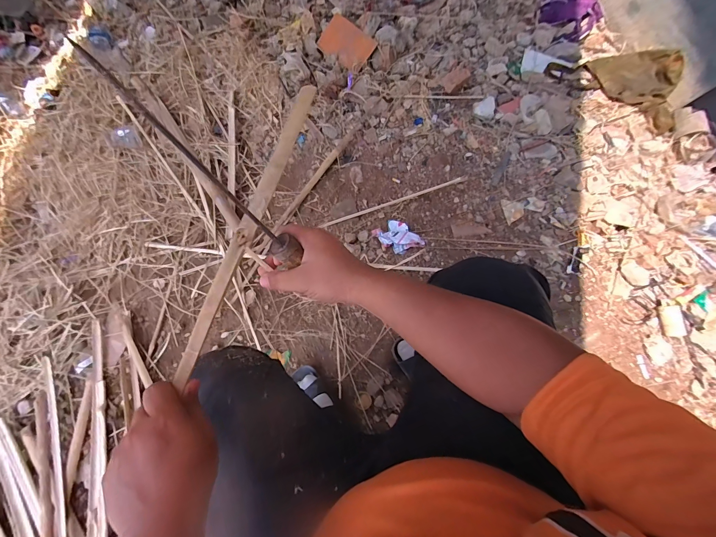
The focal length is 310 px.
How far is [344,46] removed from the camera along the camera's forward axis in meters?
1.069

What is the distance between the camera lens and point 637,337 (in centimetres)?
74.1

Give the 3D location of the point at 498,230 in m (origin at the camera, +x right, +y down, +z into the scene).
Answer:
(0.396, -0.108, 0.879)

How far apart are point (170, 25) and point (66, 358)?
47.20 inches

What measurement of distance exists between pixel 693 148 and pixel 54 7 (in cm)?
232.3

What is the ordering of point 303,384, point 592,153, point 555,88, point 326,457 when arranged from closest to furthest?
point 326,457
point 303,384
point 592,153
point 555,88

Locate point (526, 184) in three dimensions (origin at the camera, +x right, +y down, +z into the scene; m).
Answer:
(0.494, -0.248, 0.917)

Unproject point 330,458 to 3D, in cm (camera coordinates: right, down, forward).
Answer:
(-3.4, 23.9, 39.2)

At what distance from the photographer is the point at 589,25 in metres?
1.072

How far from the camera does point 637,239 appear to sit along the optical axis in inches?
31.63

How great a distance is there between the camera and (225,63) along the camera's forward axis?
1.082 meters

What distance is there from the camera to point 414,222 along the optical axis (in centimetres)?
91.2

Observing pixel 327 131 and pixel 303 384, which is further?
pixel 327 131

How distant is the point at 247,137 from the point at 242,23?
462mm

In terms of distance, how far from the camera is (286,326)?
31.87 inches

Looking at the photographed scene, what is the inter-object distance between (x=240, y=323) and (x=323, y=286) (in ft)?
1.874

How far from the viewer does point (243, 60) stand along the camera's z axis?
1.077 metres

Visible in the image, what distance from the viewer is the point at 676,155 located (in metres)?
0.877

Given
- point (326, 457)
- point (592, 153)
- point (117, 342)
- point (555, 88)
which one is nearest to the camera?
point (326, 457)

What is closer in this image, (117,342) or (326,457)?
(326,457)

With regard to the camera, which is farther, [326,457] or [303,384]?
[303,384]

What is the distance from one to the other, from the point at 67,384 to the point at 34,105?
3.321 ft

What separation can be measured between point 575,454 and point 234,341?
735 mm
